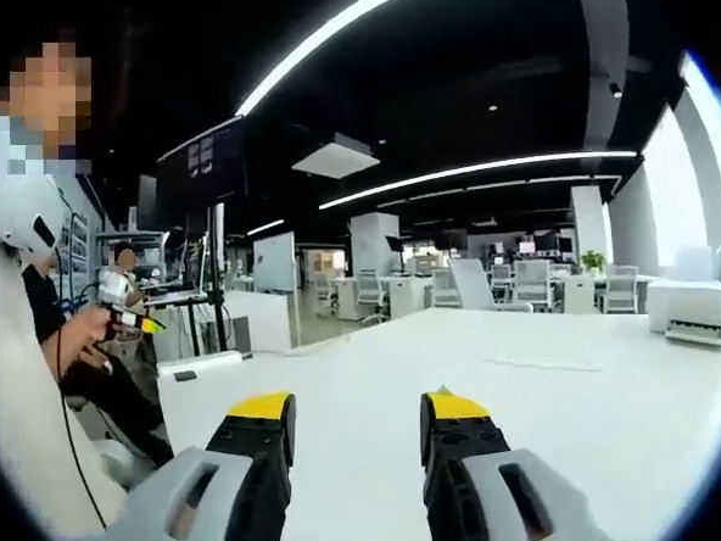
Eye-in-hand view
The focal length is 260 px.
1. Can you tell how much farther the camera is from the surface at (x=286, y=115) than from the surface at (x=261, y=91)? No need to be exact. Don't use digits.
seventy-eight centimetres
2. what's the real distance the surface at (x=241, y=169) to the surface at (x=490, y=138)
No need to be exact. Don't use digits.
three hundred forty-nine centimetres
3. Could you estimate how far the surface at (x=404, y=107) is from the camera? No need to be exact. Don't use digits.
two hundred forty-nine centimetres
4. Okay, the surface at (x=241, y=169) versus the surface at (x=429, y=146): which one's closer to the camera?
the surface at (x=241, y=169)
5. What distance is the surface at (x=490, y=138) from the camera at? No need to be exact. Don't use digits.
two hundred ninety-nine centimetres
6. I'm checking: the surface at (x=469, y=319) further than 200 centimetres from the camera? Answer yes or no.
no
